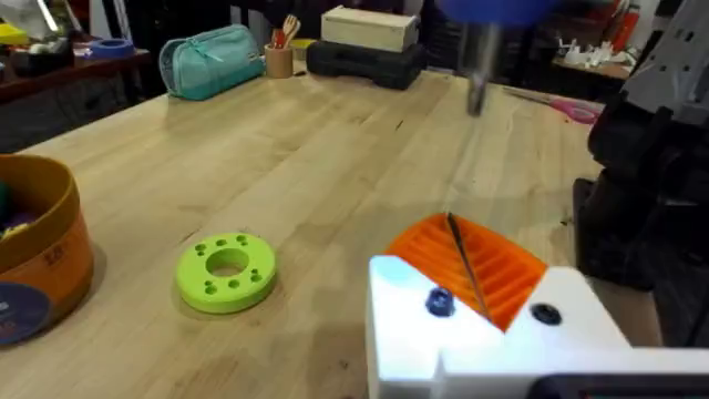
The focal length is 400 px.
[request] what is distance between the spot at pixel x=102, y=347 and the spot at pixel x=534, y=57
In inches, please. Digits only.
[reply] 70.2
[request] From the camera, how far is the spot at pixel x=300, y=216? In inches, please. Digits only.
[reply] 18.1
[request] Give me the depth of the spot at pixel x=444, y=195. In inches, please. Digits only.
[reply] 20.3
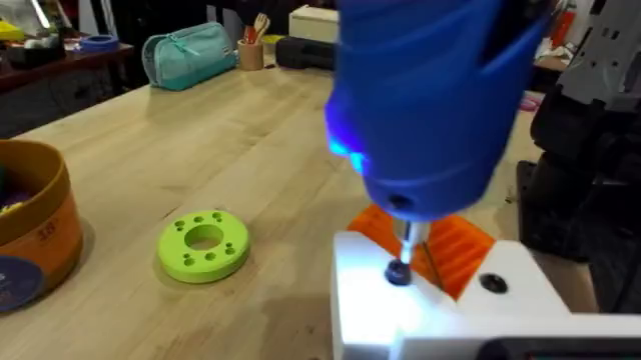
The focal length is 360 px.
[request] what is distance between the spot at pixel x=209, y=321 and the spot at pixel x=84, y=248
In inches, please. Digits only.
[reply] 6.4
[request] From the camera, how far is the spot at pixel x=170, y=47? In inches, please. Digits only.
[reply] 27.2
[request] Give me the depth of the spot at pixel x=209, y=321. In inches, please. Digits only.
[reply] 12.1
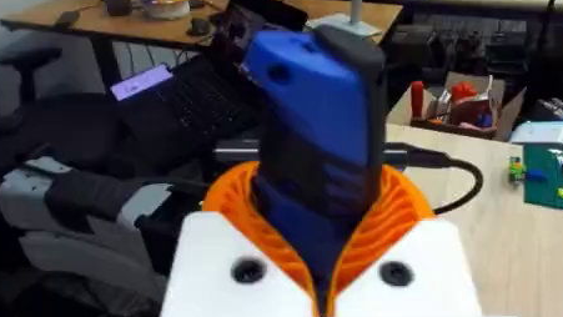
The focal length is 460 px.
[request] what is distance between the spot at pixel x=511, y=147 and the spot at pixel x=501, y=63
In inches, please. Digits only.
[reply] 79.6
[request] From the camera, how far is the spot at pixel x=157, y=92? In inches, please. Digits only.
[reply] 41.6
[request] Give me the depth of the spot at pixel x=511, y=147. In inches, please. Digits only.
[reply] 32.1
